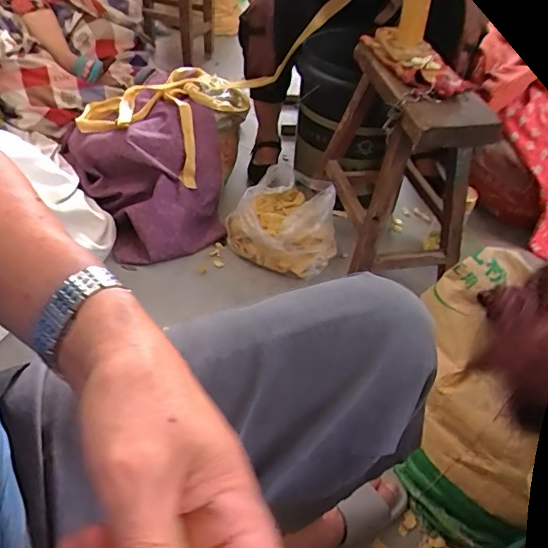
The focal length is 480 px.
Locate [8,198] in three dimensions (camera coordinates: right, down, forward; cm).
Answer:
(-15.0, -4.3, 27.1)

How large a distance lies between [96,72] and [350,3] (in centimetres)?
83.5

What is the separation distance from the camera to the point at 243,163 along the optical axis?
5.031 feet

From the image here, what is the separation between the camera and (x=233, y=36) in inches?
85.65

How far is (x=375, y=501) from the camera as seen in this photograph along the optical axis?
2.256ft

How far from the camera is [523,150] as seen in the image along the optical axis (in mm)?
1129

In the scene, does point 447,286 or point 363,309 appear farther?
point 447,286

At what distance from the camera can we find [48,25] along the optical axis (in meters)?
1.579

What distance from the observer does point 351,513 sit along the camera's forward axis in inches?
25.72

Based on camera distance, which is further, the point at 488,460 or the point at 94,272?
the point at 488,460

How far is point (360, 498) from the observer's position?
26.02 inches

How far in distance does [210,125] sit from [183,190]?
0.720ft

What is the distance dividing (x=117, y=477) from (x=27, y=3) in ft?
5.993

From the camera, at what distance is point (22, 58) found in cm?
146.2

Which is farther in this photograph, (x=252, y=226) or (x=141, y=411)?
(x=252, y=226)

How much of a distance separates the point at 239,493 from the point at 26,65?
1595mm

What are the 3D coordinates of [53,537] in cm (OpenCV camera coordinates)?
(-13.4, 16.0, 29.1)

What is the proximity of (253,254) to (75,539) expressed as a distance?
0.903 m

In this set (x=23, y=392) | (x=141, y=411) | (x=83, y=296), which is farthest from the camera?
(x=23, y=392)

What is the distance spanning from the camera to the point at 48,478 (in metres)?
0.301

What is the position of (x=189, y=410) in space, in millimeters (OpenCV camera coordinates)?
(-37, 59, 209)

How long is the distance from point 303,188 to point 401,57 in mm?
389

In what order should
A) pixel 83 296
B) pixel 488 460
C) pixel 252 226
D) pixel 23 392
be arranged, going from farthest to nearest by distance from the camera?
pixel 252 226
pixel 488 460
pixel 23 392
pixel 83 296
